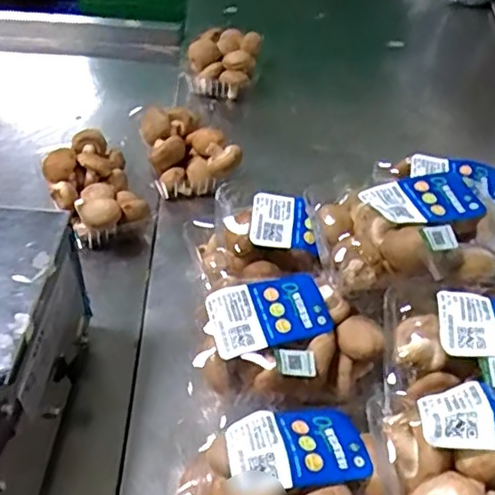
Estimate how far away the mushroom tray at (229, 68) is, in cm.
98.7
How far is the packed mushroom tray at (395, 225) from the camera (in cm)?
53.4
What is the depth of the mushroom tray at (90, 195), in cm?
75.8
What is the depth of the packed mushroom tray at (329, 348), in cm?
51.1
